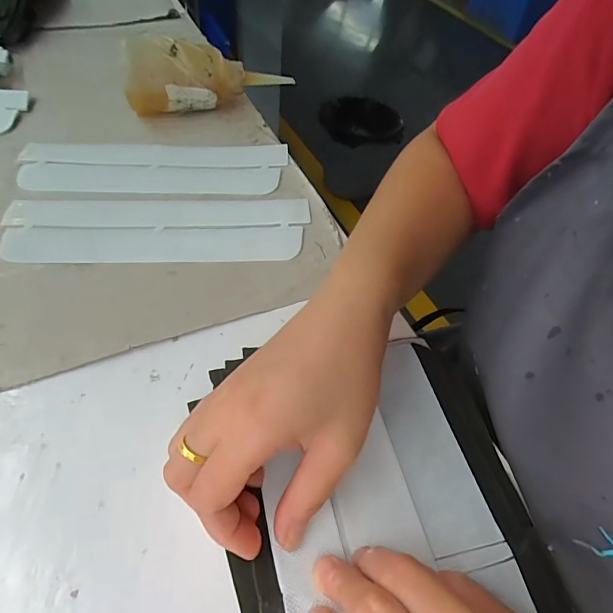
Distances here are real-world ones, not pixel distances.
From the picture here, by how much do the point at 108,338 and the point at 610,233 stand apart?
0.264 m

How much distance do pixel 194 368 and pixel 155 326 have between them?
0.040 metres

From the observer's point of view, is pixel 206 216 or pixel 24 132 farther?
pixel 24 132

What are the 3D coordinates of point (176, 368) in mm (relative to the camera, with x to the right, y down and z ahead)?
(-77, 37, 261)

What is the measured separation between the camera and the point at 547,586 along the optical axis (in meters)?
0.192

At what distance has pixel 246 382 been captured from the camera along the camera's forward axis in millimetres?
187

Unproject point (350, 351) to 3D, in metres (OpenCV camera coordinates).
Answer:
(0.019, 0.020, 0.191)

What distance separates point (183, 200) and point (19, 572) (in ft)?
0.870

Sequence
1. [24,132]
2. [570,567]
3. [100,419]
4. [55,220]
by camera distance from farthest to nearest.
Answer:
[24,132] → [55,220] → [100,419] → [570,567]

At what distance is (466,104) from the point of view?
287 mm

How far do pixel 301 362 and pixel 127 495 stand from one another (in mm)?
115

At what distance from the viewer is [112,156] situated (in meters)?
0.391

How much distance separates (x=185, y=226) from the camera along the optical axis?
34.3cm

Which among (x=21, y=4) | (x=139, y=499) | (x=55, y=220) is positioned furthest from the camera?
(x=21, y=4)

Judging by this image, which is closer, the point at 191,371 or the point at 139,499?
the point at 139,499

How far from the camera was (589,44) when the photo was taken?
193 millimetres

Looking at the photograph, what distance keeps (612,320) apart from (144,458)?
0.218m

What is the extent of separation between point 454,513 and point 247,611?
0.343 feet

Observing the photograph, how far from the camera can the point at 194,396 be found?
9.93 inches

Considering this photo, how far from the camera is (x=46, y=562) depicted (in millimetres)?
195

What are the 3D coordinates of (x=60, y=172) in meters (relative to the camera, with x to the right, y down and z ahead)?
(-0.208, -0.114, 0.372)

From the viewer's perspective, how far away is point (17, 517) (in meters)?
0.206
